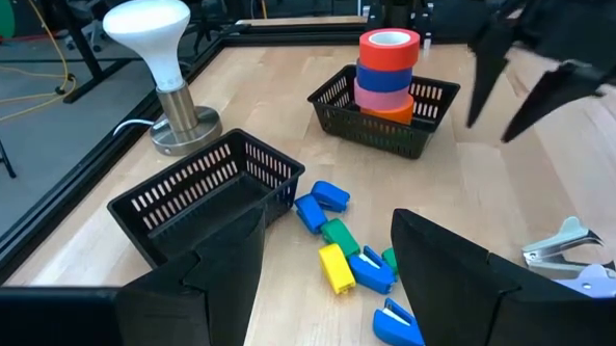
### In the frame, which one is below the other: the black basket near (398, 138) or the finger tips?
In the frame, the finger tips are below the black basket near (398, 138).

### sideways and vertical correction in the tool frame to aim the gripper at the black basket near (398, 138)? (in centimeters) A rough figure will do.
Aligning the claw with the black basket near (398, 138) in the tool frame takes 11 centimeters to the right and 5 centimeters down.

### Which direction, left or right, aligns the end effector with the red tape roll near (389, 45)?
I'd say right.

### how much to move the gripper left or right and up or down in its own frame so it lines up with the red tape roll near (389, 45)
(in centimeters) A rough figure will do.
Move 8 centimeters to the right and 5 centimeters up.

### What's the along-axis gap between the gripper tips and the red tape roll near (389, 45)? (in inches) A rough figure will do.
11 inches forward.

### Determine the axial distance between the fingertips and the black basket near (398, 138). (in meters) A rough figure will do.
I'd say 0.28 meters.

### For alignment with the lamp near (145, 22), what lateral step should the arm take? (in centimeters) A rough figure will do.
It comes to 17 centimeters to the left.

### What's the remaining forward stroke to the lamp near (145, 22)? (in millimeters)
About 295 millimeters.

